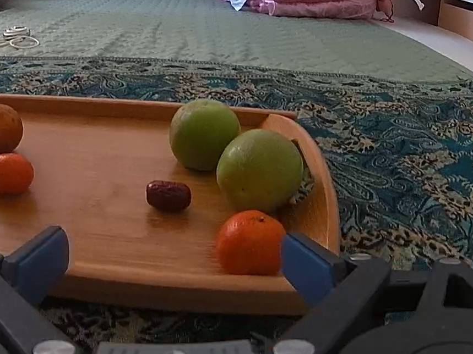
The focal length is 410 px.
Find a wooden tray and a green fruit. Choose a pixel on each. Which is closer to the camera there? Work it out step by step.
Wooden tray: pixel (96, 154), depth ≈ 35.0 cm
Green fruit: pixel (203, 125), depth ≈ 31.4 cm
Depths: 31.4 < 35.0
Answer: green fruit
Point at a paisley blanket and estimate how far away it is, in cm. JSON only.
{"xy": [439, 169], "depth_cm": 34.9}
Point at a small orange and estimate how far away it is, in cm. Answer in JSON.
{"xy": [7, 172], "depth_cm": 27.5}
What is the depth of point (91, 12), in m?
1.199
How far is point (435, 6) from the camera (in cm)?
142.8
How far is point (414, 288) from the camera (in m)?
0.077
